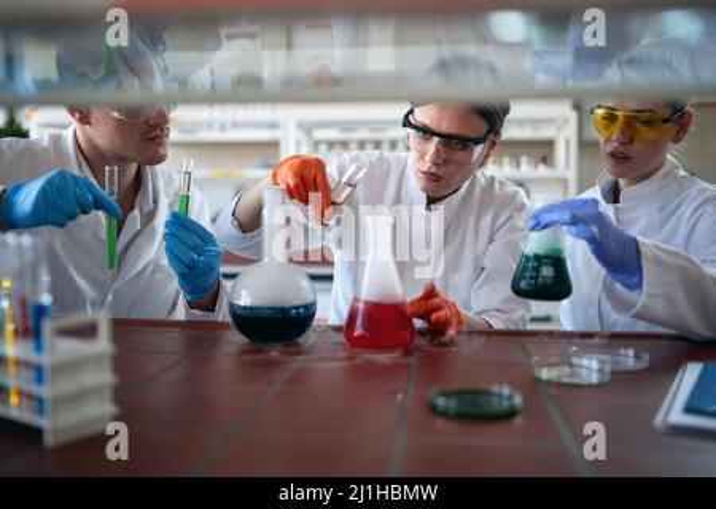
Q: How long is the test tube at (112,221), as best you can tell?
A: About 0.15 m.
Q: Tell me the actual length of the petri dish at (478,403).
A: About 0.09 m.
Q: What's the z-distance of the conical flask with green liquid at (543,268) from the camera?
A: About 1.23 m.
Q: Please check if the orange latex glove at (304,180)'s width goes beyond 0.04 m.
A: Yes.
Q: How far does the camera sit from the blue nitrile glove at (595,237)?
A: About 1.28 m.
